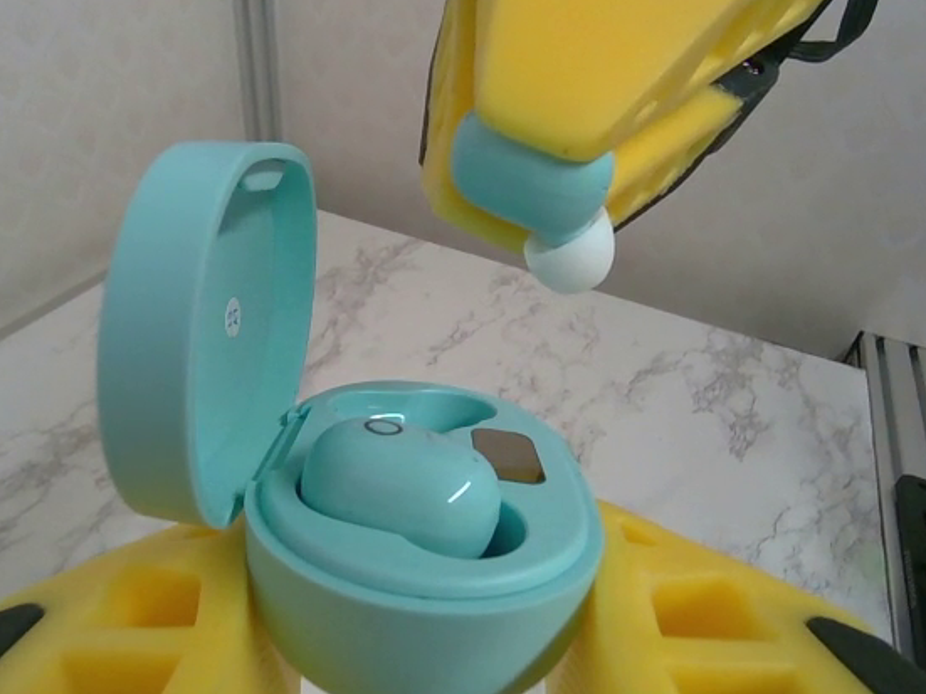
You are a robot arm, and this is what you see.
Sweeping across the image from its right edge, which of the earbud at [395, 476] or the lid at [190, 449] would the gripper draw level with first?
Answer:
the earbud
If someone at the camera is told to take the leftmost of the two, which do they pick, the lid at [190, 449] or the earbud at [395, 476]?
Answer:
the lid
